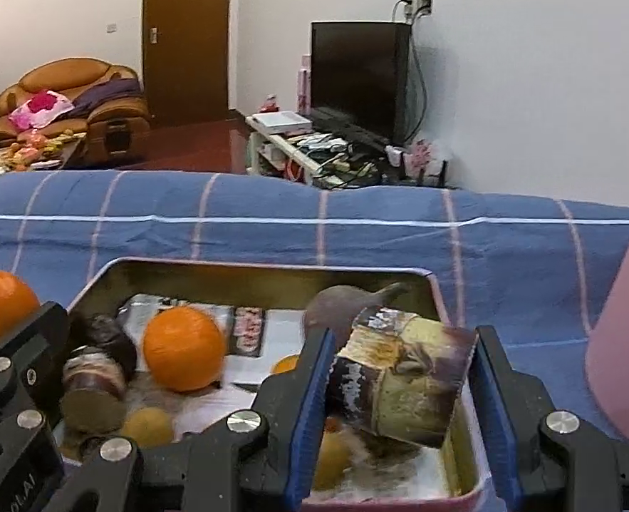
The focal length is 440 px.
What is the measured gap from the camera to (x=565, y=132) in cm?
99.3

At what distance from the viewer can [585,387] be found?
8.24 inches

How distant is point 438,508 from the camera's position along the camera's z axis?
0.385 feet

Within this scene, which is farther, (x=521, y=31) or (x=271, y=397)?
(x=521, y=31)

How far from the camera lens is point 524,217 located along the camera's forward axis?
28.3 cm

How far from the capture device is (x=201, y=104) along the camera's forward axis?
416.7 cm

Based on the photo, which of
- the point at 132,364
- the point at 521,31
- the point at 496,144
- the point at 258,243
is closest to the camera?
the point at 132,364

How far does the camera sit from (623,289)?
196 mm

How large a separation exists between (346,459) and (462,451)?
0.157ft

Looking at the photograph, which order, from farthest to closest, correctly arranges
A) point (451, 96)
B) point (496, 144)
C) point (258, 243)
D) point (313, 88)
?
point (313, 88) → point (451, 96) → point (496, 144) → point (258, 243)

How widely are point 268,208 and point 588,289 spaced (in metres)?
0.23

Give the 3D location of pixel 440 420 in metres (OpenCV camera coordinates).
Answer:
(0.027, 0.037, 0.089)

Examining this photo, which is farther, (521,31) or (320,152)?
(320,152)

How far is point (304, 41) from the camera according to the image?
2.48m

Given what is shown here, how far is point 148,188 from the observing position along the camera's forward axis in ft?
1.08

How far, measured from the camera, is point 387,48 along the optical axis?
1.43 metres

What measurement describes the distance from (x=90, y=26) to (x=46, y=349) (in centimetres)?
439.7

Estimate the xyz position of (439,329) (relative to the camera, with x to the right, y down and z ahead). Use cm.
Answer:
(2.9, 1.8, 10.0)

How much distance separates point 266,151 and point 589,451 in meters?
2.29

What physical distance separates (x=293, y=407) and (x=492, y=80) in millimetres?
1367

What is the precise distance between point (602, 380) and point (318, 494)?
0.16 metres

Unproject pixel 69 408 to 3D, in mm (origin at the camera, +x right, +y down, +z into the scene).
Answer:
(-124, 75, 182)

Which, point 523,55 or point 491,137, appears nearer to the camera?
point 523,55
